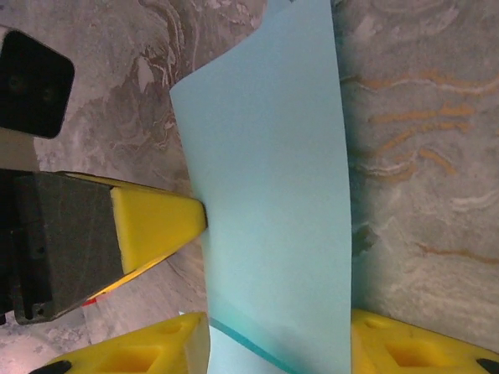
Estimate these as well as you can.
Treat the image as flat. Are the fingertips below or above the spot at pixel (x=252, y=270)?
In the image, the fingertips are below the spot at pixel (x=252, y=270).
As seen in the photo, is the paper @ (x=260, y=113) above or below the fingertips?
The paper @ (x=260, y=113) appears above the fingertips in the photo.
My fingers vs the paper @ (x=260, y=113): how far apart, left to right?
Compared with the fingertips, the paper @ (x=260, y=113) sits off to the side by 0.004 metres left.
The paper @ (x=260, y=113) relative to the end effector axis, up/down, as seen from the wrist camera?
To bring the jaws onto the paper @ (x=260, y=113) vertically in the wrist view, the gripper should travel 0.052 metres up.
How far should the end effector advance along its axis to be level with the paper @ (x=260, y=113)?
Along the tool axis, the paper @ (x=260, y=113) sits beyond the tool tip by 0.039 metres.
